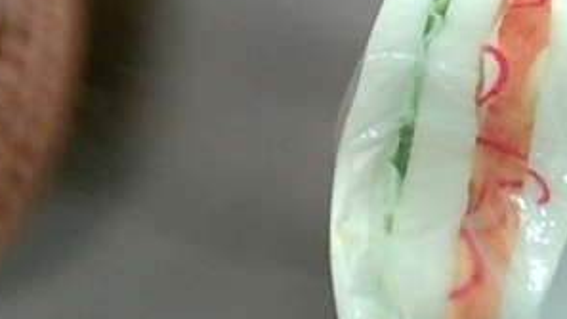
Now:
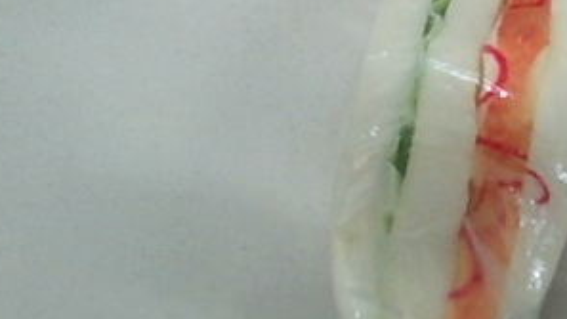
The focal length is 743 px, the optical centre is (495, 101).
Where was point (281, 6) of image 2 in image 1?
out of view
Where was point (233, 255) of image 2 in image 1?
out of view
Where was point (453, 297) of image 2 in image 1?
moved
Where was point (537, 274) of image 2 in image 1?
moved
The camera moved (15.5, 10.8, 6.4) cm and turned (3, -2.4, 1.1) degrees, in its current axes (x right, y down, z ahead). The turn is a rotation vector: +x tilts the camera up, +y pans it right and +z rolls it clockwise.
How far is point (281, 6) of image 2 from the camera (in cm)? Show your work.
Match in image 1: out of view, so can't triangulate
Estimated depth ≈ 22.5 cm
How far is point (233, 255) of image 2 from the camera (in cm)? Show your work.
Match in image 1: out of view, so can't triangulate
Estimated depth ≈ 24.0 cm
